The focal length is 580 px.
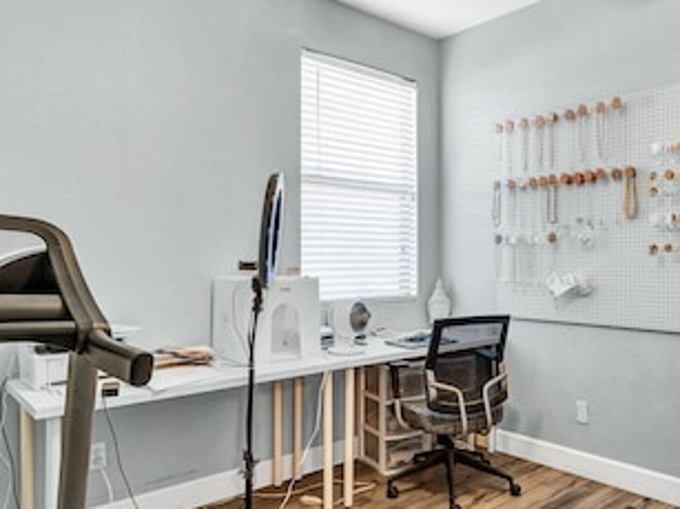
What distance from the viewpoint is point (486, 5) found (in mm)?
3459

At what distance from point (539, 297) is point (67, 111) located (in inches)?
101

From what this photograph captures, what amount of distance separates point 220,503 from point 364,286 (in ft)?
4.73

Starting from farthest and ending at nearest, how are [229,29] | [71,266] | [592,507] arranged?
[229,29] → [592,507] → [71,266]

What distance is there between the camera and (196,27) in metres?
3.18

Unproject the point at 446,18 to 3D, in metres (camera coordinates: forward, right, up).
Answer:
(3.71, 0.72, 1.53)

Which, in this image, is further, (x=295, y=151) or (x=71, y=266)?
(x=295, y=151)

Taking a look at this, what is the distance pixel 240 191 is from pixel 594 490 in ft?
8.19

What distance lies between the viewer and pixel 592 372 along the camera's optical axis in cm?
301

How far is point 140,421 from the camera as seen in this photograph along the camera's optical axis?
301 cm

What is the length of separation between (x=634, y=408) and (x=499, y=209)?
1460mm

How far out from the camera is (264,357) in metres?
2.88

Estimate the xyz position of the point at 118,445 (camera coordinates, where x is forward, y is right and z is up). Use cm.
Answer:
(297, -96, -89)

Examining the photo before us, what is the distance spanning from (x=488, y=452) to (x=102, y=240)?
247cm

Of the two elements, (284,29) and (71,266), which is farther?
(284,29)

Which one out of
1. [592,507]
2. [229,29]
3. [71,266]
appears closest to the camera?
[71,266]

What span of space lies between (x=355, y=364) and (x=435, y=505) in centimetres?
83

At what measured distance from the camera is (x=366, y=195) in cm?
378

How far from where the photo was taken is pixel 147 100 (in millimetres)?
3067

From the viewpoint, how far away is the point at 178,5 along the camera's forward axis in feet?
10.3

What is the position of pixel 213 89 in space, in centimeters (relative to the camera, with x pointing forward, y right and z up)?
(323, -60, 85)

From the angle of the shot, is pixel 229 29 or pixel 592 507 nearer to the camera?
pixel 592 507

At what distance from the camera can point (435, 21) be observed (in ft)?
12.3
